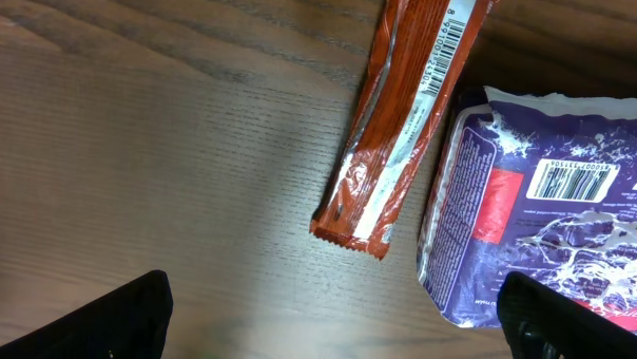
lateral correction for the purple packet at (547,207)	right
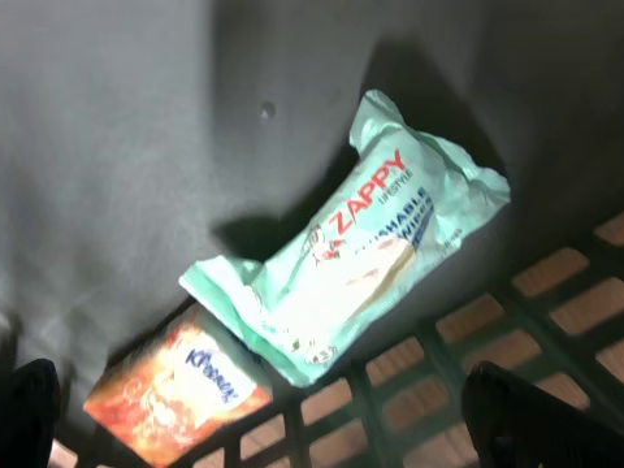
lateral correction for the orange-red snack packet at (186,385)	left
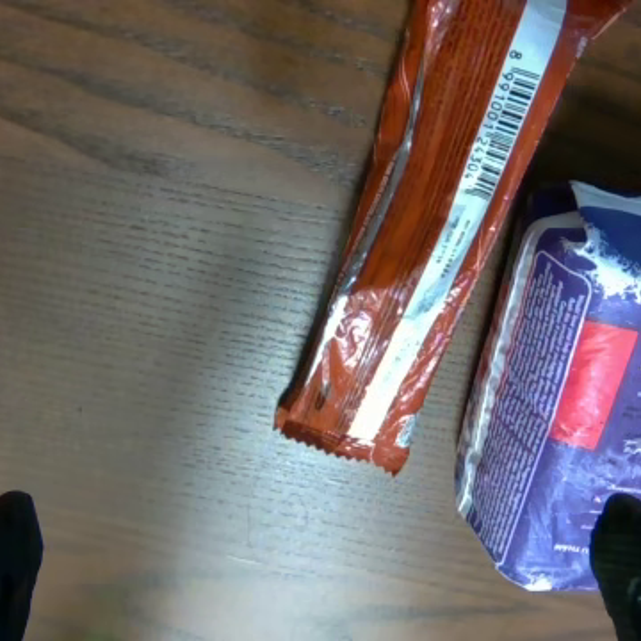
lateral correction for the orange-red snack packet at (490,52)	right
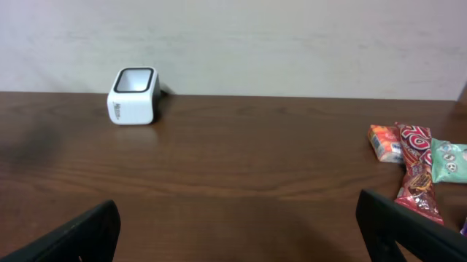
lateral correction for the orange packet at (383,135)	right
